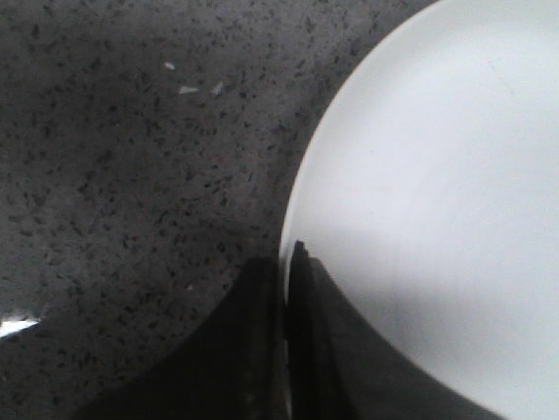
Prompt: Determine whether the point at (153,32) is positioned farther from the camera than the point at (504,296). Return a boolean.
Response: false

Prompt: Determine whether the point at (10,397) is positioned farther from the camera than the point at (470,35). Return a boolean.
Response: false

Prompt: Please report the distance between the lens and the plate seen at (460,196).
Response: Close to 15.3 centimeters.

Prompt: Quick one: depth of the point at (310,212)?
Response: 13.6 centimeters or so.

